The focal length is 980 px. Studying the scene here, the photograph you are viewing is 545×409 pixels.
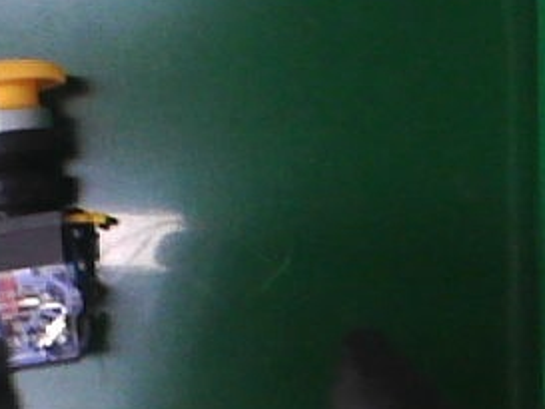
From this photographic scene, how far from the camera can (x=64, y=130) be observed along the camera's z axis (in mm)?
259

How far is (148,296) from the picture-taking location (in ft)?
0.849

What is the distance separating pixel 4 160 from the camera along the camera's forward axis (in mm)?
242

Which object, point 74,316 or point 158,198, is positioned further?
point 158,198

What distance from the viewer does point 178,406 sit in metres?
0.258

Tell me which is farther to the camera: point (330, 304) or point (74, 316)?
point (330, 304)

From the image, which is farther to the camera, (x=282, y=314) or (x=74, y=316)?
(x=282, y=314)

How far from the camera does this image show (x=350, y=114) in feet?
0.863

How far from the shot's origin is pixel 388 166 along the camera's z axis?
0.864ft

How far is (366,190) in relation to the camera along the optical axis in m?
0.263

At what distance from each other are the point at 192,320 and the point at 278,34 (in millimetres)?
79

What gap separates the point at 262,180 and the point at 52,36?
0.226 ft

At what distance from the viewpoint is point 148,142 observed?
260 mm

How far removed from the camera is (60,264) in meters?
0.232

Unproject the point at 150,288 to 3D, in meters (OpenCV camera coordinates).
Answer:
(-0.032, 0.022, 0.259)

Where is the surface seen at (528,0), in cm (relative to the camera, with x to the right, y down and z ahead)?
(6.8, -5.5, 27.0)

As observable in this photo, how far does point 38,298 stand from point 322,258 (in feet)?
0.247

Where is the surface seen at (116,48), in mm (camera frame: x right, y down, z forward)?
(-42, -42, 261)

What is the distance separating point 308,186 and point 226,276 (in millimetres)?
32

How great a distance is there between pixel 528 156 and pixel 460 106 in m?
0.022

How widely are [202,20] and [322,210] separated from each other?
6.0 centimetres
